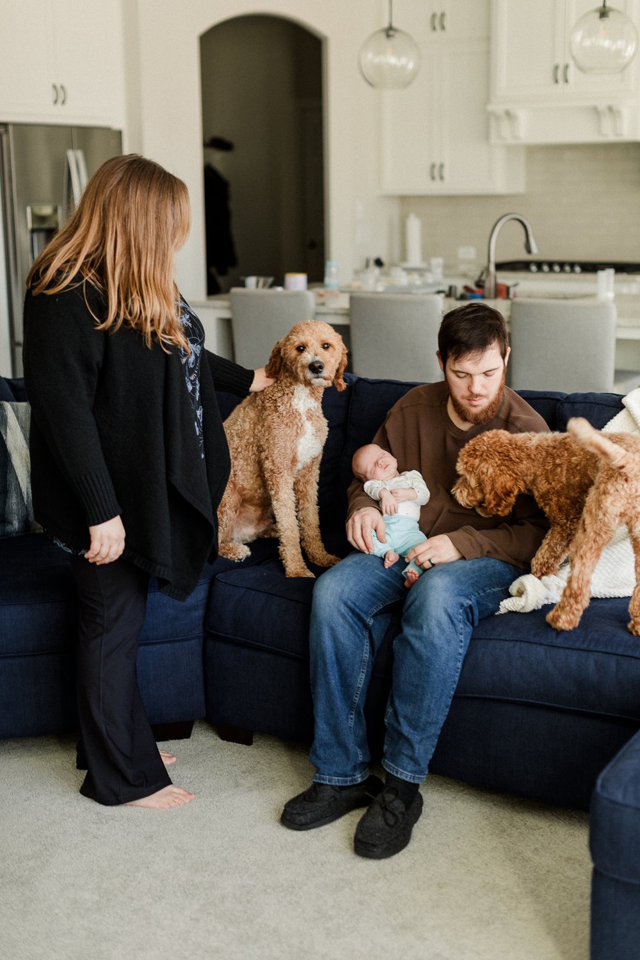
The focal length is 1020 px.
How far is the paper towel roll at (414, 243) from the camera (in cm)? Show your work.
Edge pixels: (413, 213), (414, 267)
True size ≈ 33.0 cm
Size in pixels = sqrt((414 - 413)^2 + (267 - 213)^2) = 54 px
Distance = focal length * true size / size in pixels = 1020 * 33.0 / 54 = 623.3 cm
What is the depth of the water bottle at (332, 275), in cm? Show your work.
Edge pixels: (331, 260), (331, 290)
True size ≈ 15.0 cm
Size in pixels = 290 - 260 = 30 px
Distance = focal length * true size / size in pixels = 1020 * 15.0 / 30 = 510.0 cm
